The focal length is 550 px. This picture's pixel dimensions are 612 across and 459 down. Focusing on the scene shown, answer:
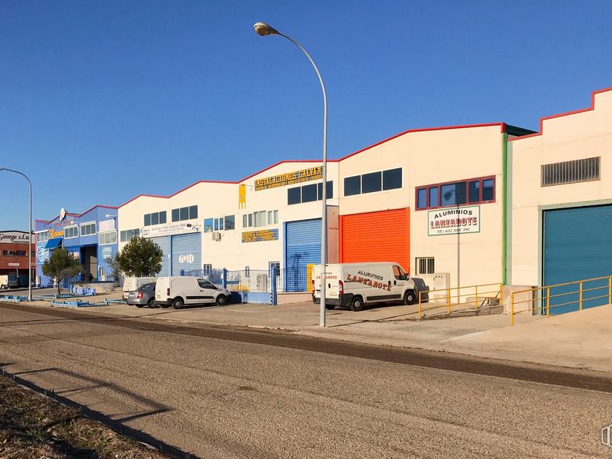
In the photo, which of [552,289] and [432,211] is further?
[432,211]

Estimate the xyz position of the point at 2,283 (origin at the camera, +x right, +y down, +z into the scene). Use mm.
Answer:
(-39789, 7086, 71570)

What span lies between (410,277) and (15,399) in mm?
25248

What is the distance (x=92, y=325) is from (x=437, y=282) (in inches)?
671

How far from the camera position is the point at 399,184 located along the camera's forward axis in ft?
105

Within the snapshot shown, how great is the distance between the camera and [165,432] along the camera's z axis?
251 inches

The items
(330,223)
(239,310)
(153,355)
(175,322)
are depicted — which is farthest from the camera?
(330,223)

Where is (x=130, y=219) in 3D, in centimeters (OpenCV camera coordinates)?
(-1879, -108, 5871)

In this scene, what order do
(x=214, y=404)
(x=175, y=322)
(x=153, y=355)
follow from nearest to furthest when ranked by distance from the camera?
(x=214, y=404)
(x=153, y=355)
(x=175, y=322)

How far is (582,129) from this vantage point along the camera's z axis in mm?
23276

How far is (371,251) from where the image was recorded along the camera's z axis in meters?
34.1

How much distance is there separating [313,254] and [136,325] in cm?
1890

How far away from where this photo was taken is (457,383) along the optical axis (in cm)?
920

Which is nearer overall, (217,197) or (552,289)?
(552,289)

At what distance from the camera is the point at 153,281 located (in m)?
35.5

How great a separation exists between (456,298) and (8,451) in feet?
81.6

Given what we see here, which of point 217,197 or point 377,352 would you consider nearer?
point 377,352

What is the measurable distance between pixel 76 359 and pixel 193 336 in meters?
5.07

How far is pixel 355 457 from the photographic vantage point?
17.8ft

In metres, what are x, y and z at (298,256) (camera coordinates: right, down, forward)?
(-0.56, 1.94, 39.50)

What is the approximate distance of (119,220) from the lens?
2403 inches

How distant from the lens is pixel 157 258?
145 ft

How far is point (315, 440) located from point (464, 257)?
23681 mm
